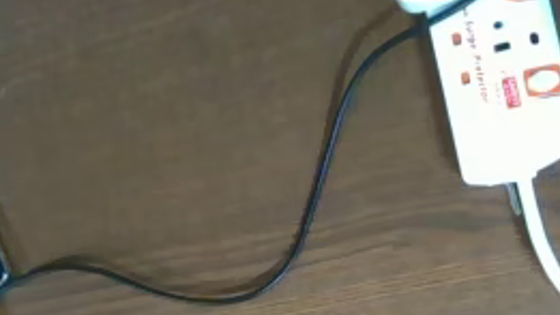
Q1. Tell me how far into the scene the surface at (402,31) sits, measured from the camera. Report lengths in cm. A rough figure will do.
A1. about 43 centimetres

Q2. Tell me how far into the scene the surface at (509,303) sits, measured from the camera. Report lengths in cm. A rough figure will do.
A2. about 40 centimetres

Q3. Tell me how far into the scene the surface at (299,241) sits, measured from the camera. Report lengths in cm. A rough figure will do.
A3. about 43 centimetres

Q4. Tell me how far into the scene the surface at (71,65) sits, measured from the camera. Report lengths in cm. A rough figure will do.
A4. about 49 centimetres

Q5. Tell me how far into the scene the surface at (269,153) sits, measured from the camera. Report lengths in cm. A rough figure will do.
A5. about 44 centimetres

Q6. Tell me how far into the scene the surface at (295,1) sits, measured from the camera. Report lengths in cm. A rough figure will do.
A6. about 45 centimetres

